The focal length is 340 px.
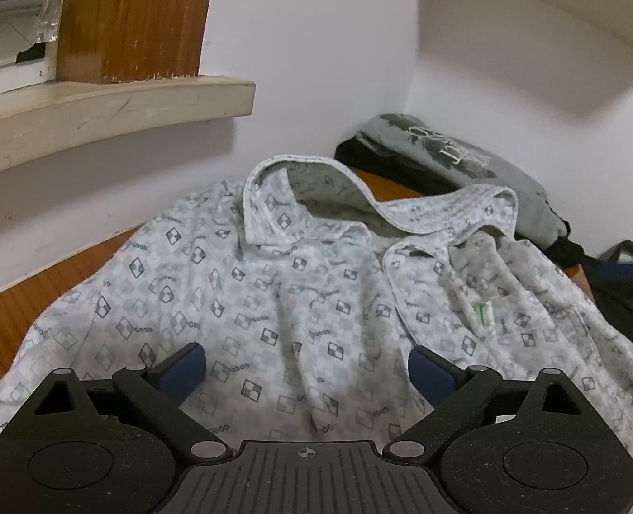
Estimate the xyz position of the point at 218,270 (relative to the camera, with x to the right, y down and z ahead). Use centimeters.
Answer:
(-5.8, 0.8, 19.8)

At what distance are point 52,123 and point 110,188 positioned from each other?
0.093m

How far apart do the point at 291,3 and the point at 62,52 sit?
224mm

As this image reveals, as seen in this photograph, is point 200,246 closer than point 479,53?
Yes

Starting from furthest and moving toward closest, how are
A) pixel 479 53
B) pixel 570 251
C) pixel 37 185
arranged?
pixel 479 53, pixel 570 251, pixel 37 185

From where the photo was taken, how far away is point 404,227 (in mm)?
281

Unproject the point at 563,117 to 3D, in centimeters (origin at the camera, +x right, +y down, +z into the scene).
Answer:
(52.8, -30.3, 54.3)

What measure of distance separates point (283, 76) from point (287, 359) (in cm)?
29.7

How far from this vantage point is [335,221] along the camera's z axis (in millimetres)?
276

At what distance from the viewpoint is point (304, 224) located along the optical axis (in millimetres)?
258

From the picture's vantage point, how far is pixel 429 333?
190 millimetres

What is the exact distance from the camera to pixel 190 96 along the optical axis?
0.191 metres

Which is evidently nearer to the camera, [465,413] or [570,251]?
[465,413]

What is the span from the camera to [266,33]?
0.905 ft

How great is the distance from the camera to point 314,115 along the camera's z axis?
1.356 feet

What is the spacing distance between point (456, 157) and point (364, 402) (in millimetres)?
460

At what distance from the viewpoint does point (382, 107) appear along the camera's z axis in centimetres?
59.3

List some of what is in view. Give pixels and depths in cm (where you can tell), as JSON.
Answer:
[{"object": "black garment", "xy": [372, 162], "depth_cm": 49.4}, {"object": "folded grey T-shirt", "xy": [472, 157], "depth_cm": 53.3}, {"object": "patterned white shirt", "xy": [282, 321], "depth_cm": 17.8}, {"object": "small green tag", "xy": [478, 312]}, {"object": "window sill", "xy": [88, 107]}]
